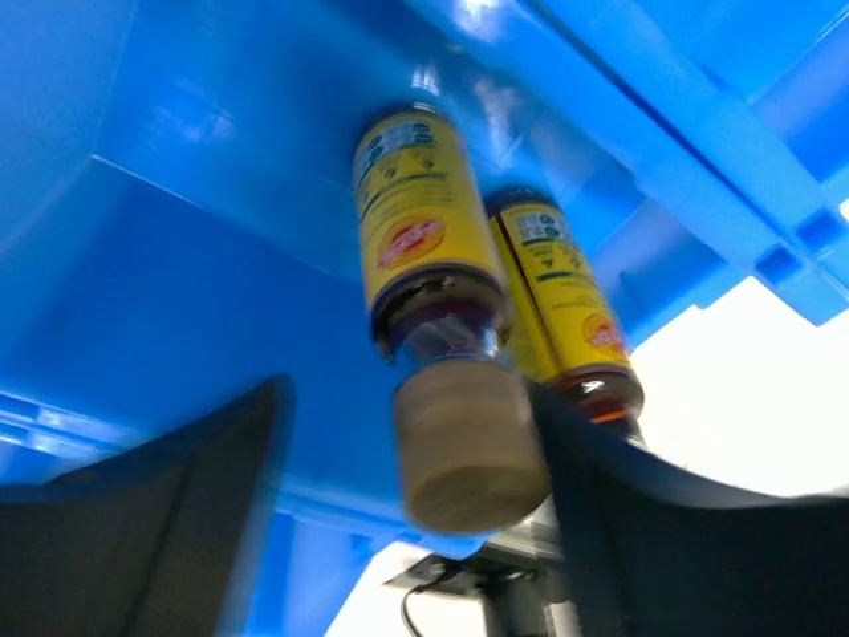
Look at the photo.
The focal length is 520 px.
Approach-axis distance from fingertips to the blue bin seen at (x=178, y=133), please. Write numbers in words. Four inches
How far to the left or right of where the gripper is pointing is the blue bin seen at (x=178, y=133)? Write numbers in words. Left by three inches
